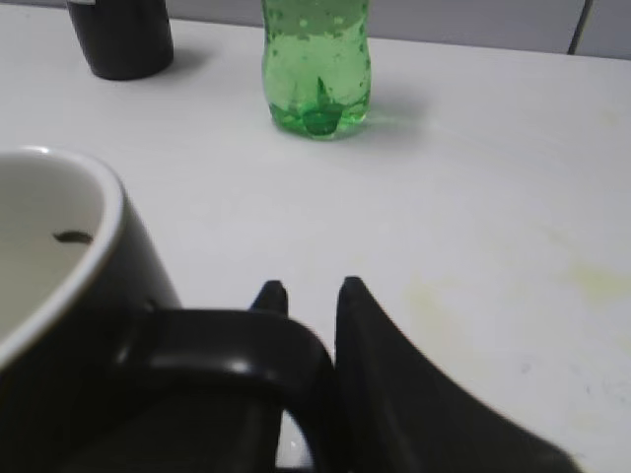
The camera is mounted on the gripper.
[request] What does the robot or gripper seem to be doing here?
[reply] It seems to be reaching toward a cup-like container, perhaps to grasp it.
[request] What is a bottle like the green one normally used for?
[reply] It is normally used to hold a drink.
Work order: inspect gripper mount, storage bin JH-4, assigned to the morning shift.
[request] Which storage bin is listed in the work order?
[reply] Bin JH-4
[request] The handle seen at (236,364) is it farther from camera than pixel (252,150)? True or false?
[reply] false
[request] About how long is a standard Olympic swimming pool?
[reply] 50 metres
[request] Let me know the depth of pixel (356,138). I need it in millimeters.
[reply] 265 millimeters
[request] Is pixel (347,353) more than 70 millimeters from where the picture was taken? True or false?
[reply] true
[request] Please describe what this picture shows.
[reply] A close view of a white tabletop shows dark gripper tips and a curved black part in front, a cup-like container with a pale rim at the left, and a green bottle and a black cylindrical object farther back.
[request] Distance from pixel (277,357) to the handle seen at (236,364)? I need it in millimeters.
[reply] 6 millimeters
